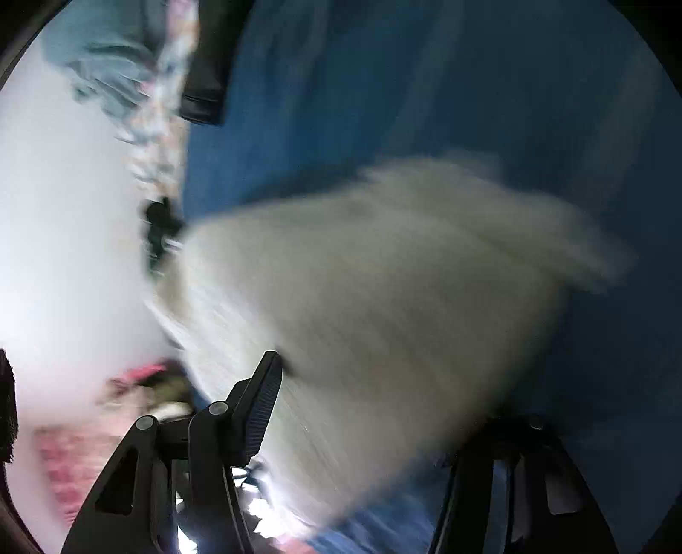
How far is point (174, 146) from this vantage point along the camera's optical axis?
0.35 metres

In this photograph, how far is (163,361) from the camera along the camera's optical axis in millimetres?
1680

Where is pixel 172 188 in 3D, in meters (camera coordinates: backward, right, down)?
(-0.418, -0.338, -0.200)

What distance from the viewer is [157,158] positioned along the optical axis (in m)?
0.43

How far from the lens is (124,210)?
2.792ft

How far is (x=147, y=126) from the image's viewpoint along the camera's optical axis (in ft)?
1.36

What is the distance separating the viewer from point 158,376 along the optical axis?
167.1cm

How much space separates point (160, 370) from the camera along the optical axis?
170.2 cm

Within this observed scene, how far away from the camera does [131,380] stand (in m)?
1.49

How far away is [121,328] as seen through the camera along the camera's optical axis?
4.010ft
